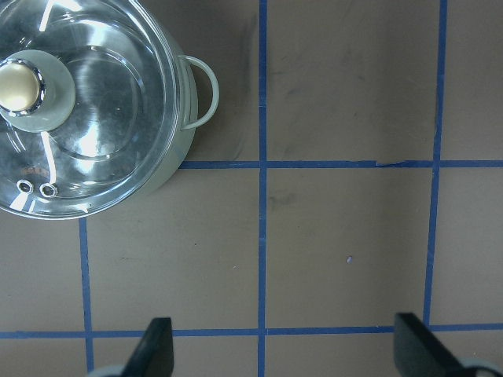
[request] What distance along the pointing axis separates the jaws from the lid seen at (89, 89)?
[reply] 9.1 inches.
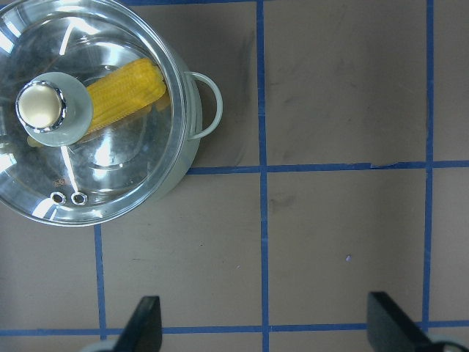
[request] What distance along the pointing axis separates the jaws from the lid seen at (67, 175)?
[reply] 9.5 inches.
